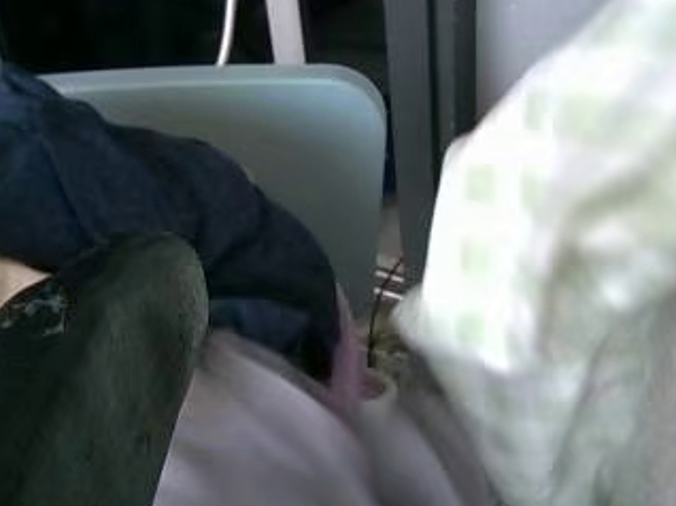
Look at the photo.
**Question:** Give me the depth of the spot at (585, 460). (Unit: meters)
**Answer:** 0.337 meters

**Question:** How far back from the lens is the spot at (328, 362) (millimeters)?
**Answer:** 397 millimeters

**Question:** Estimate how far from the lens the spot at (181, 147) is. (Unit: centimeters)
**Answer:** 40.7 centimeters

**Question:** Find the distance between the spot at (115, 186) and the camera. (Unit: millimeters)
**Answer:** 361 millimeters

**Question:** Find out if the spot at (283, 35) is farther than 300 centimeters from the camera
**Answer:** no

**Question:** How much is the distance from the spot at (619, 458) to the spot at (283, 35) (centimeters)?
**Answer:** 86.7 centimeters

